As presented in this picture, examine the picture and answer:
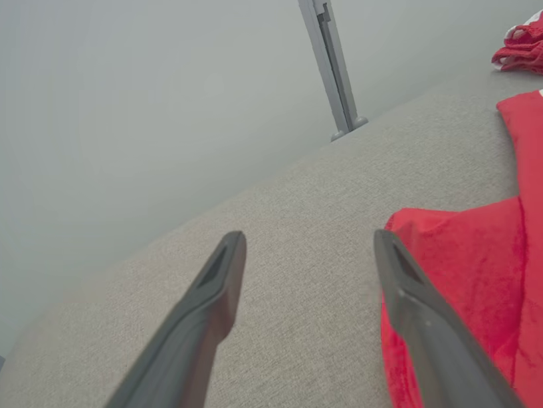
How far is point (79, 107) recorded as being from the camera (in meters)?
0.59

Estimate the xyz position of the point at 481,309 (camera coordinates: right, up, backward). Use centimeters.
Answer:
(11.6, -5.9, -16.9)

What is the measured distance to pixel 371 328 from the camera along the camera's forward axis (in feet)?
0.72

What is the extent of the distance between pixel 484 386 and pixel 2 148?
0.73 meters

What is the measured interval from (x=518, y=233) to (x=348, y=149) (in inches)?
10.44

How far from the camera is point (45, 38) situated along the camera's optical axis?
53.5cm

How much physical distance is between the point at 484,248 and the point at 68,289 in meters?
0.80

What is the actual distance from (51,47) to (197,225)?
15.06 inches

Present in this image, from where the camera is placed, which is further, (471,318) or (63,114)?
(63,114)

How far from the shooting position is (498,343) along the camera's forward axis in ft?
0.54

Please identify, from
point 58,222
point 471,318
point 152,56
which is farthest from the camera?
point 58,222

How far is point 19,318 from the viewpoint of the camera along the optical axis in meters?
0.75

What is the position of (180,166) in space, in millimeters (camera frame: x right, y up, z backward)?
(-182, 74, -694)

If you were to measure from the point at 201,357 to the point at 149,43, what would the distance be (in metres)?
0.62

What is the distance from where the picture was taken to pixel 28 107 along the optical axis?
0.57 m

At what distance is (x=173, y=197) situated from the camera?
2.365 feet

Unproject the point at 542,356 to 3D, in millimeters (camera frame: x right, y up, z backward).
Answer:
(129, -74, -140)

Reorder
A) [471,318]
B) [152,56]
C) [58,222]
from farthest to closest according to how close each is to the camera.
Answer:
[58,222] → [152,56] → [471,318]

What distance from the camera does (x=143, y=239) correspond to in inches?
29.22

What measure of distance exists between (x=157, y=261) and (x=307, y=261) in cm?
20.8

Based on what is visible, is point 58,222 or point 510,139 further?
point 58,222

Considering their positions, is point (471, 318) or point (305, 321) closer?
point (471, 318)

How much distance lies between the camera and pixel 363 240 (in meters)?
0.28
